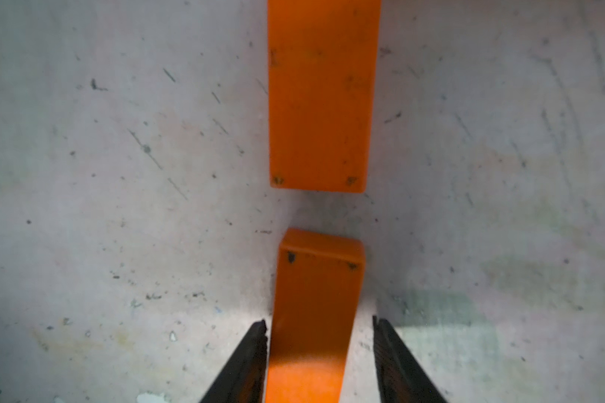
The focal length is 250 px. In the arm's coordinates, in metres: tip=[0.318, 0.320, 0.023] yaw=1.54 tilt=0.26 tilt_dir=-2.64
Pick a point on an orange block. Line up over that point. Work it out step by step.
Orange block: pixel (297, 338)
Spot straight below the gripper: (316, 331)
Offset right in the picture ~ -0.005 m
Offset up in the picture ~ 0.008 m (as if seen from straight overhead; perspective puts the point's pixel below the landing spot)
Picture right, in the arm's axes = (cos(yaw), sin(yaw)) = (cos(1.54), sin(1.54)) = (0.031, 1.000)
Picture up, in the arm's axes = (-sin(yaw), cos(yaw)) = (-1.000, 0.031)
Move = offset right * picture right + offset up * picture up = -0.005 * (0.031, 1.000) + 0.008 * (-1.000, 0.031) = (-0.008, -0.005) m
New position = tip + move = (0.318, 0.320) + (-0.008, -0.005) = (0.310, 0.315) m
Length of the move = sqrt((-0.008)**2 + (-0.005)**2) = 0.009 m
Lined up before moving (within 0.02 m)? 0.009 < 0.02, so yes
